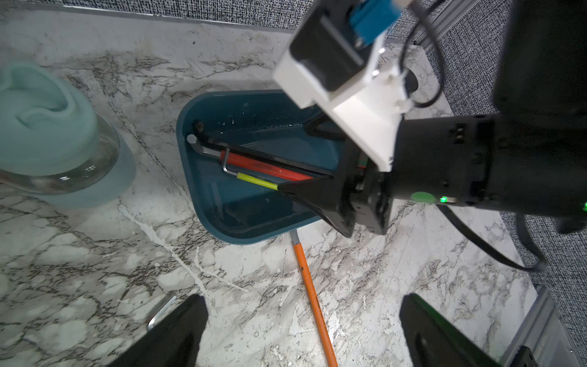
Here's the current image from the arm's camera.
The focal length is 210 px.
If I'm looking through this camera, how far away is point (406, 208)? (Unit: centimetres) Estimated at 39.7cm.
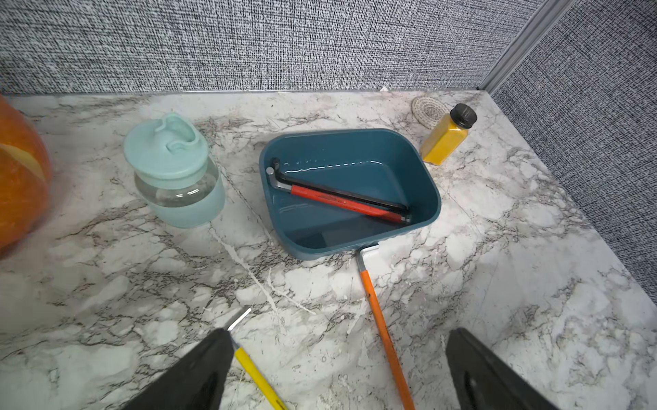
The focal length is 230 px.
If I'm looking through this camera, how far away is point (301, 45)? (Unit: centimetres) Estimated at 41.8cm.
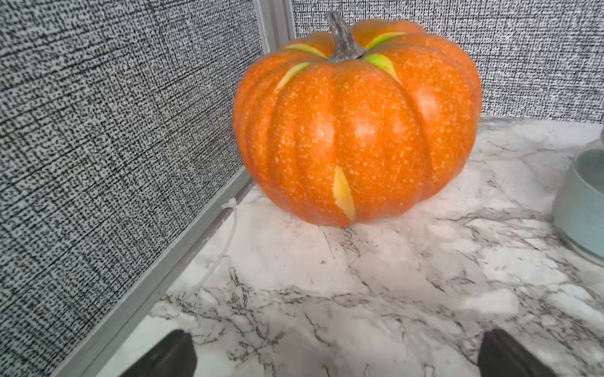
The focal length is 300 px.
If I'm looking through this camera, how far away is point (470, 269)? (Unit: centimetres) Estimated at 22.3cm.
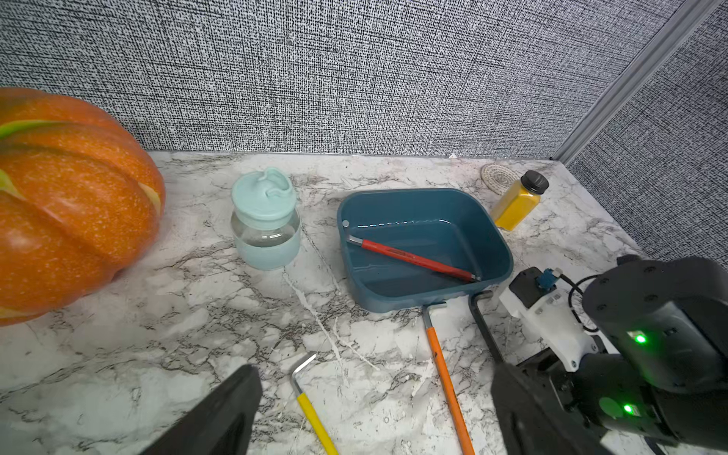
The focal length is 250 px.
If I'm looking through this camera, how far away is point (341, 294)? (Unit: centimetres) Estimated at 33.7cm.
